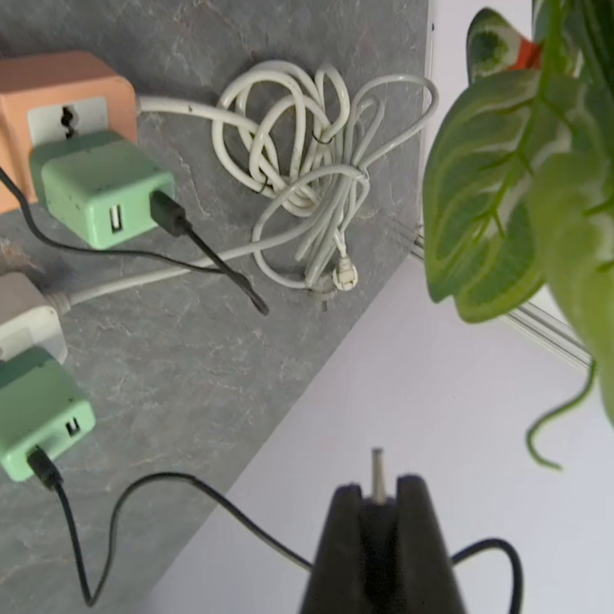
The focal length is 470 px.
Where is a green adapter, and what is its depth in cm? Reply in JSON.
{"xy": [94, 178], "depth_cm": 19.4}
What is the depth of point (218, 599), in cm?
64.8
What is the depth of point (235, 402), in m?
0.552
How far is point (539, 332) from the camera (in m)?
0.812
